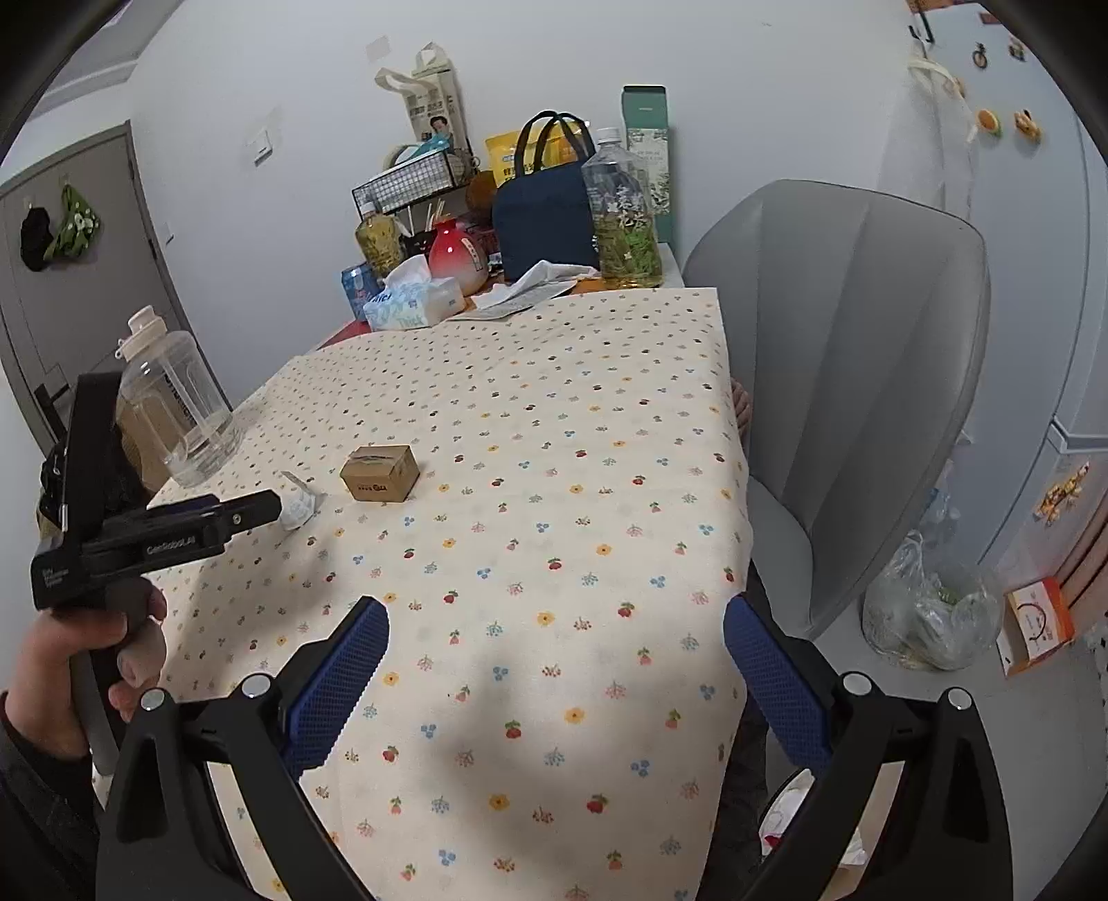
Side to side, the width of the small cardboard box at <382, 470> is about 3.9 cm.
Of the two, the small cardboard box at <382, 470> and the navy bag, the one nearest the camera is the small cardboard box.
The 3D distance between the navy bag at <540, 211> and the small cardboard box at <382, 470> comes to 49.6 cm.
